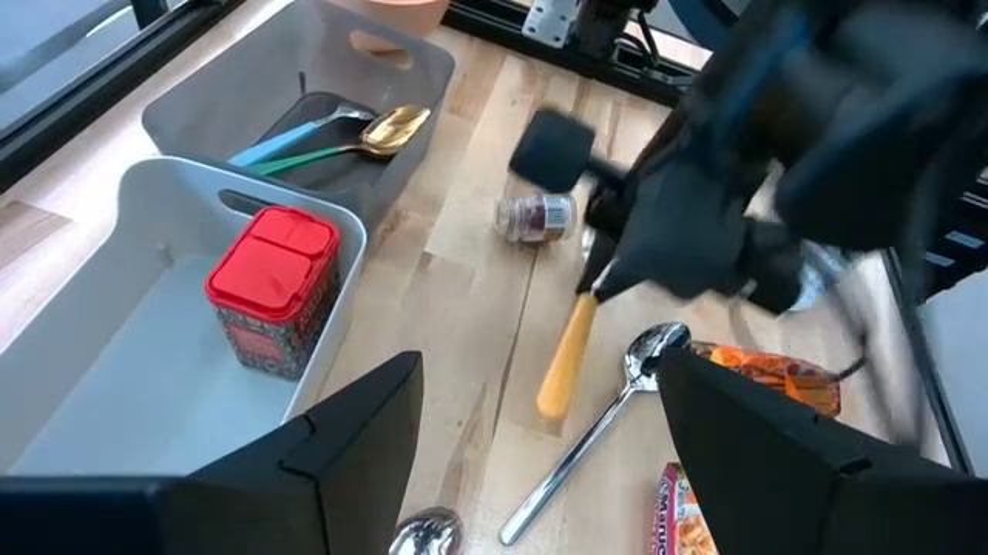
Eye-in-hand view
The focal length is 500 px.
Question: Which side, left or right, should the arm veer to avoid clipping the red-lidded container @ [270, 290]?
Answer: right

Question: Which way should the camera pan to bring the light grey bin @ [93, 333] to the middle of the frame: left or right?
Answer: left

